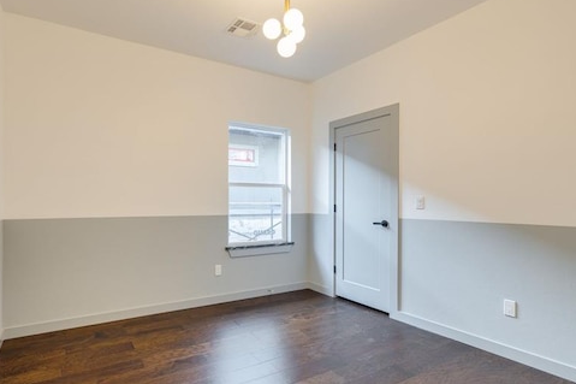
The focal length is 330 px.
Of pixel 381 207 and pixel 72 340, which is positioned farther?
pixel 381 207

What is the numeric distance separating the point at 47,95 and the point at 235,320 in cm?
277

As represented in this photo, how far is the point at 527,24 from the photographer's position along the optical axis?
2.71m

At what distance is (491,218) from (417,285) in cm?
93

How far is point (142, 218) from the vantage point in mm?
3326

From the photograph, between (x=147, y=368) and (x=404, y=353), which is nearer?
(x=147, y=368)

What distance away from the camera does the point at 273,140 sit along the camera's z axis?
451cm

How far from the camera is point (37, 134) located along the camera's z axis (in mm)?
2805

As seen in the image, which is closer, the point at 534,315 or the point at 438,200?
the point at 534,315

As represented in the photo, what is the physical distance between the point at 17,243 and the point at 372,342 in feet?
10.6

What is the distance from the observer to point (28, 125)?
2.77 m

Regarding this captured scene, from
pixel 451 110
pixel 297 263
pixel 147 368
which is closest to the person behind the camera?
pixel 147 368

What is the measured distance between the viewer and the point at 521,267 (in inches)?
106

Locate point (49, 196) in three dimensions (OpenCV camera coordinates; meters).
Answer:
(-2.20, 0.04, 2.85)

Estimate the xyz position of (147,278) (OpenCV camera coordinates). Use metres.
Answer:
(-1.48, 0.91, 3.33)

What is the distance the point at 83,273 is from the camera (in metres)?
2.99

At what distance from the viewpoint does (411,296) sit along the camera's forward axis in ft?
11.1

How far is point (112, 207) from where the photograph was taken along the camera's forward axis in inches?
124

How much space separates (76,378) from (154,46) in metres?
3.10

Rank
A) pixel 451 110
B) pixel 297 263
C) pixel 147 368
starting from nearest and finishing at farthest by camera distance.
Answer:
pixel 147 368 < pixel 451 110 < pixel 297 263

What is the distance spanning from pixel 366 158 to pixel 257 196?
1.40 m

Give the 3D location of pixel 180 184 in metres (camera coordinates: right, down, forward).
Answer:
(-1.20, -0.08, 3.59)

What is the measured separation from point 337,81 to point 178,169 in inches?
87.7
